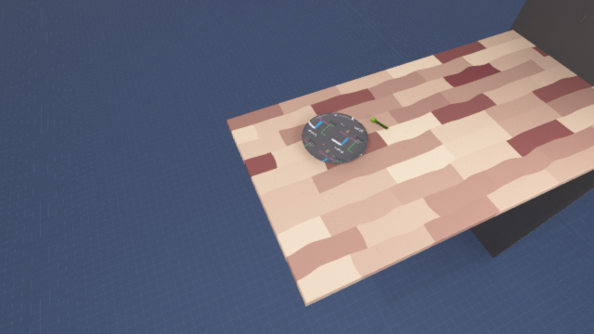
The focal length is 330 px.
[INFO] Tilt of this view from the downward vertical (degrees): 35°
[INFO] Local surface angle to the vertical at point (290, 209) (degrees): 90°
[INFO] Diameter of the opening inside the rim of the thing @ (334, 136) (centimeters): 17 centimetres
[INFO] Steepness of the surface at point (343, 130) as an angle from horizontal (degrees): 0°
